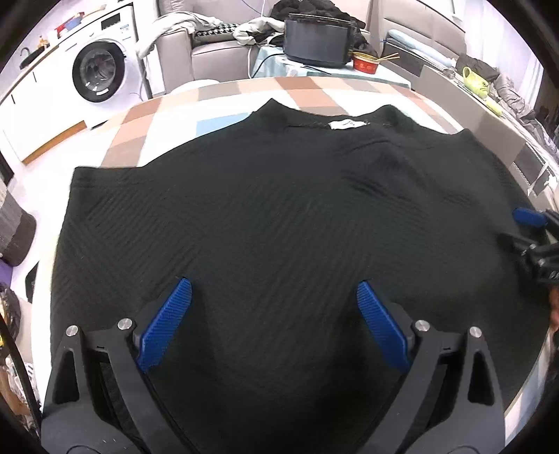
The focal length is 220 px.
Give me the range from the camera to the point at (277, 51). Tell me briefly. The distance between the lens and the point at (277, 51) is 0.86m.
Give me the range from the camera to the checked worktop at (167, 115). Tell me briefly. The distance between the lens and the checked worktop at (167, 115) is 0.26m.
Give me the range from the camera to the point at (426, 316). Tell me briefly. The distance between the lens and the point at (426, 316) is 0.11m.
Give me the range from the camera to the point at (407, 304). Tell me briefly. The distance between the lens and the point at (407, 304) is 0.11m.
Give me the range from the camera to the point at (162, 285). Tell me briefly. The distance between the lens and the point at (162, 285) is 0.12m.
